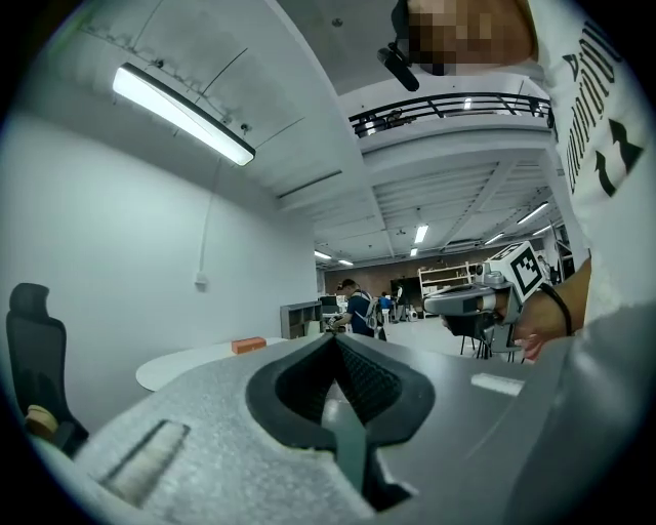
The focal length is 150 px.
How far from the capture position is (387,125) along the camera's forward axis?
1715 mm

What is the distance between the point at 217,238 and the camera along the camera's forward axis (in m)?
1.297

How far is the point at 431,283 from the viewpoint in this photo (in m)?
5.008

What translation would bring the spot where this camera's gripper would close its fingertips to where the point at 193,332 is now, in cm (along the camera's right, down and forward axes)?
(-111.3, 53.7, 85.2)

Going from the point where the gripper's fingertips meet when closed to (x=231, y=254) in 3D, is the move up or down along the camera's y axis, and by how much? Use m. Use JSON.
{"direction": "up", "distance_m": 0.113}

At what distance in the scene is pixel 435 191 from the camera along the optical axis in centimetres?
210.4

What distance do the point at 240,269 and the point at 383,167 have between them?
72.15 inches

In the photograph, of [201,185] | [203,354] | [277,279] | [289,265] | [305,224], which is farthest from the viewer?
[305,224]

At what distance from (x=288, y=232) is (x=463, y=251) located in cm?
587.1

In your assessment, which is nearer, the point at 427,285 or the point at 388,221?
the point at 388,221

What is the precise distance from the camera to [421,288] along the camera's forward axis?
199.09 inches

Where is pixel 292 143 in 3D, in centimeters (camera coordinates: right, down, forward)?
(-34.8, -114.9, 127.9)

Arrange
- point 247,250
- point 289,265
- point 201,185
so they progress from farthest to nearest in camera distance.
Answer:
1. point 289,265
2. point 247,250
3. point 201,185

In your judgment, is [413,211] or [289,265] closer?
[289,265]

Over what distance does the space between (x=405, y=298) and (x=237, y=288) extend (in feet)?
17.954

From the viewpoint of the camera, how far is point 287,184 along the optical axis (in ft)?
6.221

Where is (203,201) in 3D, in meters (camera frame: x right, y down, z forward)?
(-1.169, -0.556, 1.170)

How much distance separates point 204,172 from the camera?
3.803 ft

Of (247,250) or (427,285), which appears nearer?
(247,250)

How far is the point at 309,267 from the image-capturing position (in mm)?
2710

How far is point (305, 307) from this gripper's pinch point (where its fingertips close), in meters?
2.227

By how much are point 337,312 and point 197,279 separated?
13.208 feet

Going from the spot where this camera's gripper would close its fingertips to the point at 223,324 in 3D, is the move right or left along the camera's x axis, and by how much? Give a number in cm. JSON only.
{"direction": "left", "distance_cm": 98.1}

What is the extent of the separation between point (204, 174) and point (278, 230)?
114.7cm

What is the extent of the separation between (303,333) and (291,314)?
0.506m

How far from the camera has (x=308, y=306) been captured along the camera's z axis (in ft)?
7.502

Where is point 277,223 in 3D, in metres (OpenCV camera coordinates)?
(-0.724, -0.535, 2.102)
